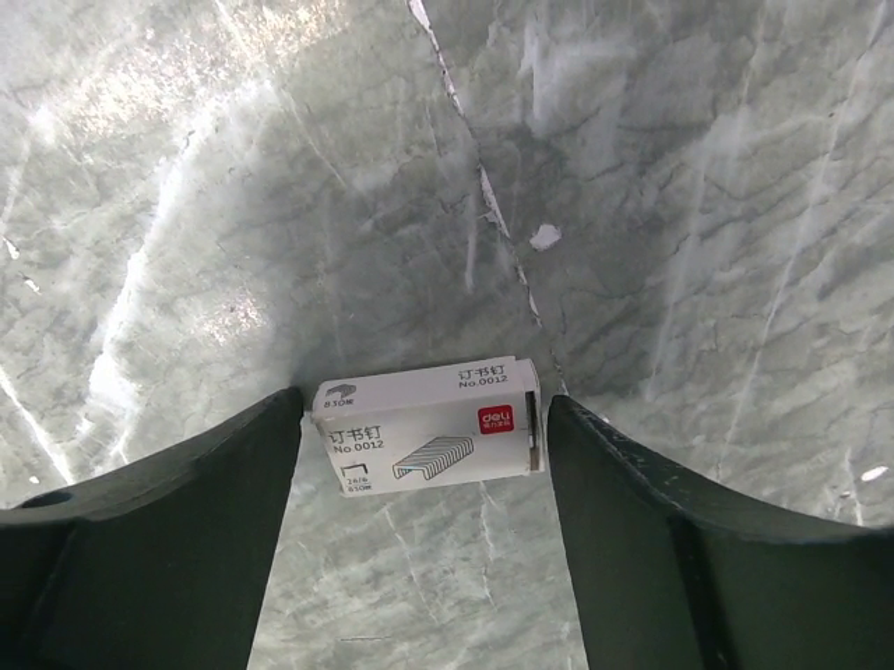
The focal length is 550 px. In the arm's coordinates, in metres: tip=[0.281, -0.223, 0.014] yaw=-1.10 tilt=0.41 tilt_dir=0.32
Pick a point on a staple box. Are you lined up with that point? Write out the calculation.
Staple box: pixel (426, 423)
Going straight down, the gripper lands at: (423, 403)
Offset right in the image ≈ 0.000 m
Offset up in the image ≈ 0.003 m
Image right, in the arm's axes = (cos(yaw), sin(yaw)) = (cos(-1.10), sin(-1.10)) = (0.454, -0.891)
Image up, in the arm's axes = (-sin(yaw), cos(yaw)) = (0.891, 0.454)
Move = offset right · image right + offset up · image up = 0.000 · (0.454, -0.891) + 0.003 · (0.891, 0.454) = (0.003, 0.001) m
Target = tip + move = (0.281, -0.223) + (0.003, 0.001) = (0.284, -0.222) m
Distance to move = √(0.003² + 0.001²) = 0.003 m
Lined up (within 0.02 m)? 0.003 < 0.02, so yes
